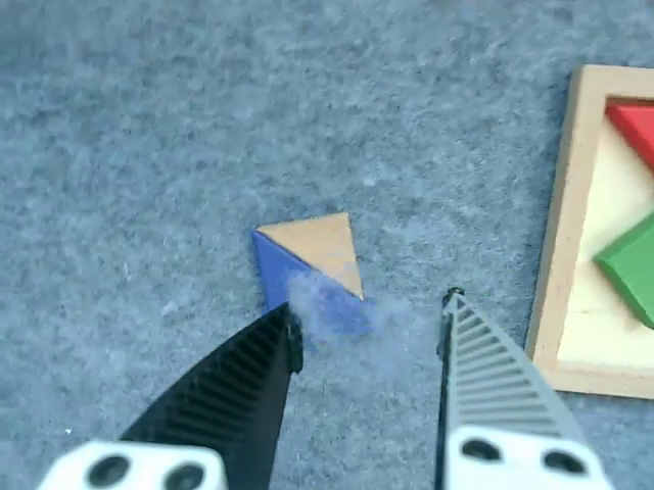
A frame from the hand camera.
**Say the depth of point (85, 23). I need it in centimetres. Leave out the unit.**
16.6

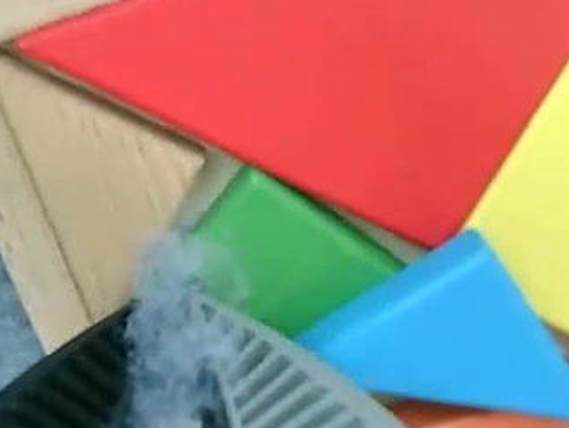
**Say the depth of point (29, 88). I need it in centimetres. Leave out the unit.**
10.9

